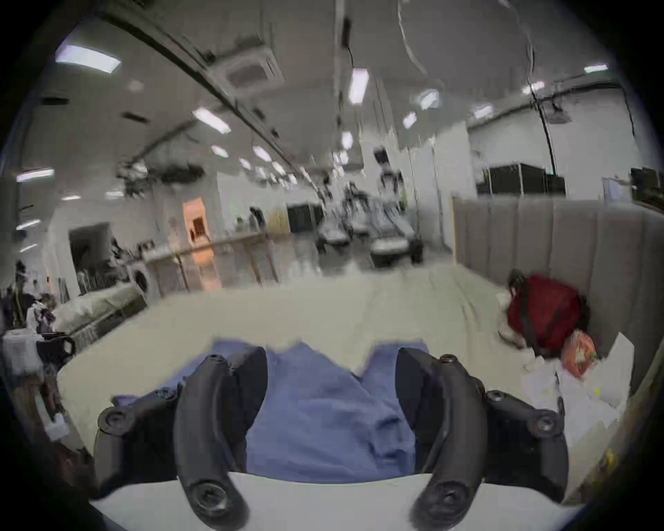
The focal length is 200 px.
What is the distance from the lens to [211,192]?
6040 mm

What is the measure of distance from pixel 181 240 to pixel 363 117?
8114 mm

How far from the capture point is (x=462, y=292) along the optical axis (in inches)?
25.57

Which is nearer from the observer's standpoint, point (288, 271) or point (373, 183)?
point (288, 271)

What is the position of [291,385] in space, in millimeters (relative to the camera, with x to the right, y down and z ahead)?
(-92, 268, 379)

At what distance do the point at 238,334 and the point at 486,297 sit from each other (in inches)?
35.92

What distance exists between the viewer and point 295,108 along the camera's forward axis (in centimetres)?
562.8

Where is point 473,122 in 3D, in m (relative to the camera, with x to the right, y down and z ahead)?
(5.921, -6.009, 5.289)

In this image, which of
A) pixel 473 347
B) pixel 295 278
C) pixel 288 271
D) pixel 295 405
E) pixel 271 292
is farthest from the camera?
pixel 288 271

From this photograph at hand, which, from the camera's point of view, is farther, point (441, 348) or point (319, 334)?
point (319, 334)

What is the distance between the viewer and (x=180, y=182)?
5.359 meters

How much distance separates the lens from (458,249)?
94.1cm

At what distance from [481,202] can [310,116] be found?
8174mm

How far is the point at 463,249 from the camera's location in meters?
0.893

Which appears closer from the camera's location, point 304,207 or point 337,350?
point 337,350

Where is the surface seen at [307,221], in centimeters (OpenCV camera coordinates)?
(-101.9, -186.1, 807.1)

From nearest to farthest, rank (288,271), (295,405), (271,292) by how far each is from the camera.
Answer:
(295,405) < (271,292) < (288,271)

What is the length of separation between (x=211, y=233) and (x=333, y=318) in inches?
298.17

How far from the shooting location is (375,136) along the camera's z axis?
502.0 centimetres

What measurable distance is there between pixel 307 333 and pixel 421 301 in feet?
1.375

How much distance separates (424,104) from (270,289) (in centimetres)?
887.0

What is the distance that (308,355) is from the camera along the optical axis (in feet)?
1.461

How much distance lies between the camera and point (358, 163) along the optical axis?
24.546 feet
